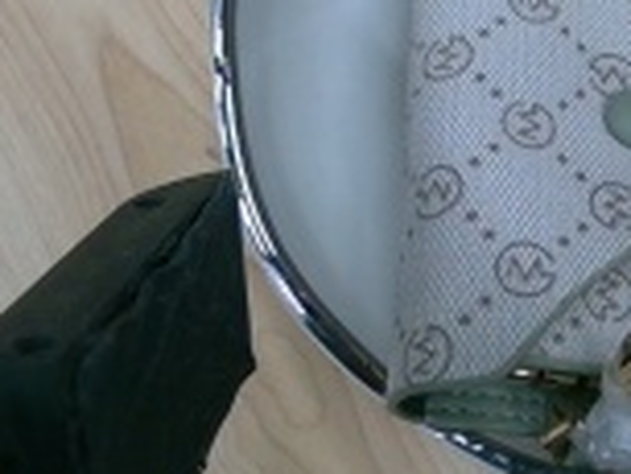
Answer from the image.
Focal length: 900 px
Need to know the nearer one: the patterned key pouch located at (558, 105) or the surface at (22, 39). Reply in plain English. The patterned key pouch located at (558, 105) is in front.
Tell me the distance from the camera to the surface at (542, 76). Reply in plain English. About 13.5 cm from the camera.
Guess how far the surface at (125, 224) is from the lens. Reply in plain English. It's 9.0 cm away.
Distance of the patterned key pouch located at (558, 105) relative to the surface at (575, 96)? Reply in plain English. approx 0.3 cm
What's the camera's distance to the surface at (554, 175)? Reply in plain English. Roughly 12.8 cm.
